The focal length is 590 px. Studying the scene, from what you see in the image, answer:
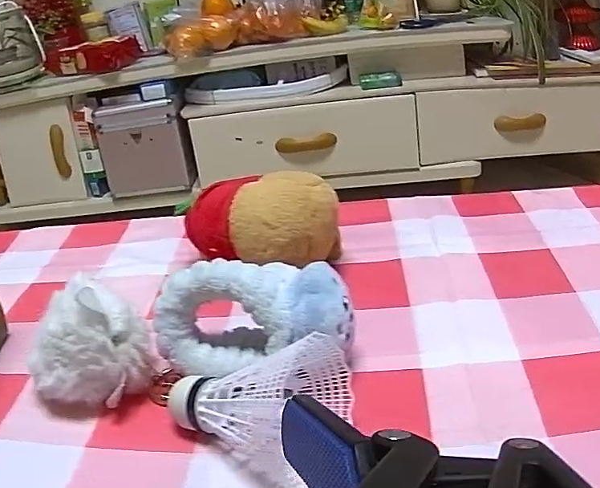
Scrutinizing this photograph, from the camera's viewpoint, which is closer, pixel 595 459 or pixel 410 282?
pixel 595 459

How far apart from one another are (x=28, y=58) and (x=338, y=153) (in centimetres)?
80.8

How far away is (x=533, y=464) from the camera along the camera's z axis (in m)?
0.086

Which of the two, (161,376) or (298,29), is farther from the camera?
(298,29)

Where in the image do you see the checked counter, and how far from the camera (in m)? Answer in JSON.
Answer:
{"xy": [527, 327], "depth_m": 0.341}

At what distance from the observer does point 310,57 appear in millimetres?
1268

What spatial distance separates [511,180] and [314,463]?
1.436 m

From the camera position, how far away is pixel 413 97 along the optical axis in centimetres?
131.5

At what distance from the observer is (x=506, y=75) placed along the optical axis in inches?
51.60

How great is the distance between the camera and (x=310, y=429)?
11.9 centimetres

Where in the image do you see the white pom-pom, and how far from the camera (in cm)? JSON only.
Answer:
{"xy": [91, 349], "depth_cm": 27.2}

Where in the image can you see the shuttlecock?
[250, 398]

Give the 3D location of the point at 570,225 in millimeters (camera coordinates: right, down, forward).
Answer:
(220, -16, 444)

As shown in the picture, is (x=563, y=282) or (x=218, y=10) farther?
(x=218, y=10)

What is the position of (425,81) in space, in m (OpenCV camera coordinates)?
(0.301, -0.363, 1.321)

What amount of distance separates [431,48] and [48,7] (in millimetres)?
961

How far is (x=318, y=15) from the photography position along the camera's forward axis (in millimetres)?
1305

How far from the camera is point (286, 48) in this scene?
1264mm

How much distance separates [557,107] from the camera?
1.325 meters

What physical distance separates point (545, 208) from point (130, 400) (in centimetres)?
36.2
